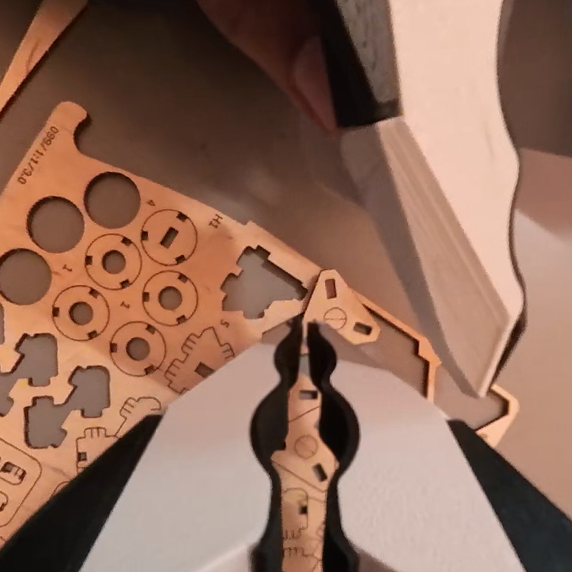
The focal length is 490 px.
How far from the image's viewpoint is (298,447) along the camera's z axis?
0.158 meters

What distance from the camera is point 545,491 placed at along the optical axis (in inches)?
6.24

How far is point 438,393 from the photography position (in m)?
0.163

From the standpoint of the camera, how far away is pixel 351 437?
0.292 feet

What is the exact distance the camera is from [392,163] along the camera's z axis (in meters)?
0.078

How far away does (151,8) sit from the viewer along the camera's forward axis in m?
0.180

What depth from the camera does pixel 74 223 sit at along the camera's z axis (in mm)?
169

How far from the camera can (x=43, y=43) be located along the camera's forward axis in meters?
0.175
